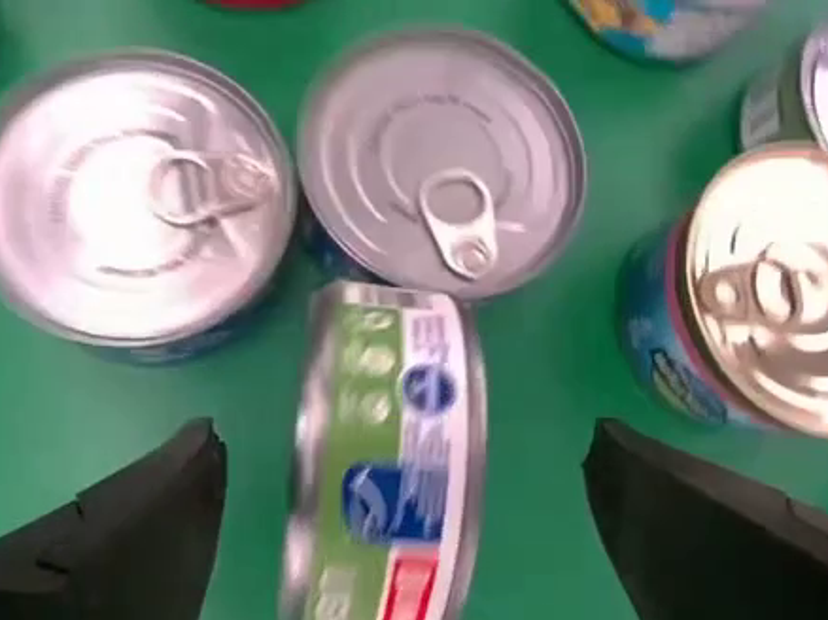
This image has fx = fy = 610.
Q: In a photo editor, should I drag the gold-lidded can at pixel (810, 286) left or right to bring it horizontally closer to the green-labelled can at pixel (384, 496)?
A) left
B) right
A: A
Q: Suppose the gold-lidded can at pixel (810, 286) leans over sideways onto the green-labelled can at pixel (384, 496). Which side of the gold-lidded can at pixel (810, 286) should be propped, left or right, camera's view?
A) left
B) right
A: A
Q: Moving your eyes upward from the bottom of the picture, which do you hit first: the green-labelled can at pixel (384, 496) or the gold-lidded can at pixel (810, 286)?
A) the gold-lidded can
B) the green-labelled can
A: B
